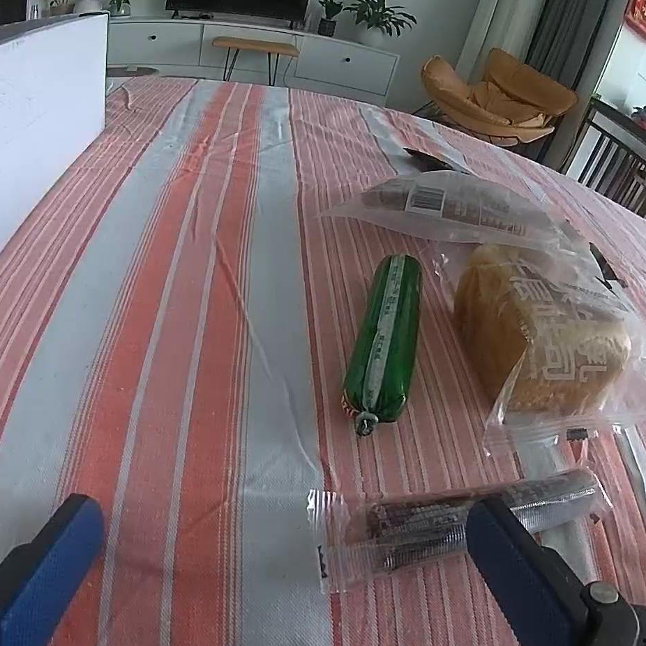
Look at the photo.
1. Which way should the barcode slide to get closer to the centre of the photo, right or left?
left
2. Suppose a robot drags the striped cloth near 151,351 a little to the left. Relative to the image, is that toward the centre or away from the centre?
away from the centre
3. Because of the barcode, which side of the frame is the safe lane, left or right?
left
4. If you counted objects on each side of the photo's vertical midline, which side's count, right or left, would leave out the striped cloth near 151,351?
right
